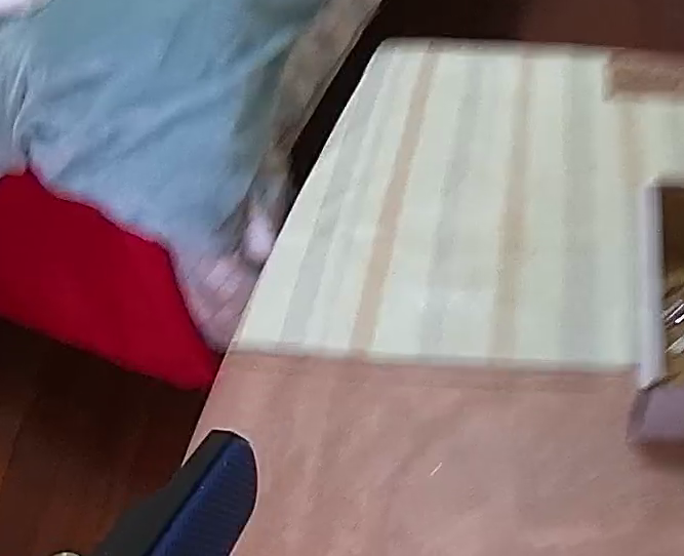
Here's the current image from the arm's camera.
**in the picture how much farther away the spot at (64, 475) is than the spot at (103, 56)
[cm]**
49.3

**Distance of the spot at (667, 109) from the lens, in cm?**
40.9

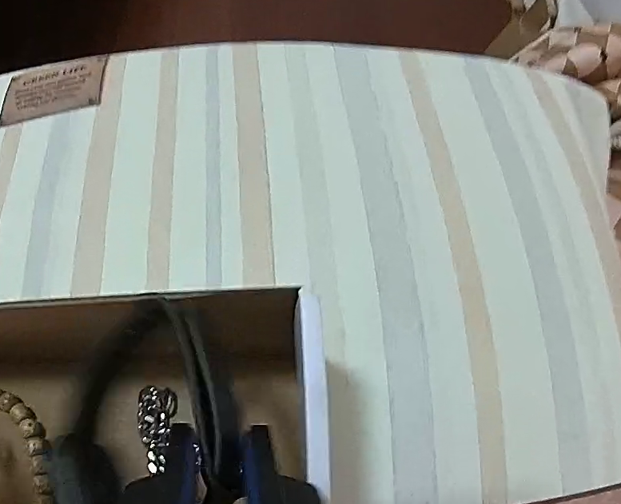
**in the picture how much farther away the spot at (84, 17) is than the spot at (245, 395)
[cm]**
79.8

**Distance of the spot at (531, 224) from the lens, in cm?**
23.3

